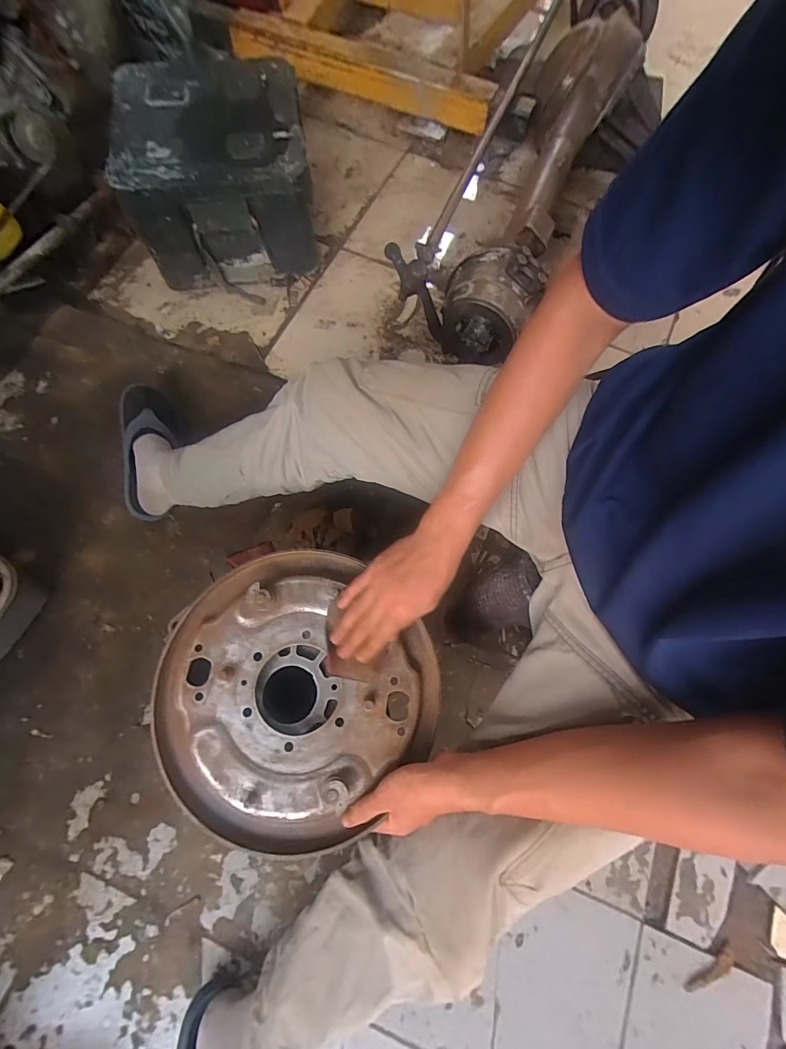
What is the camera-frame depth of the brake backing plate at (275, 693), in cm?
44.7
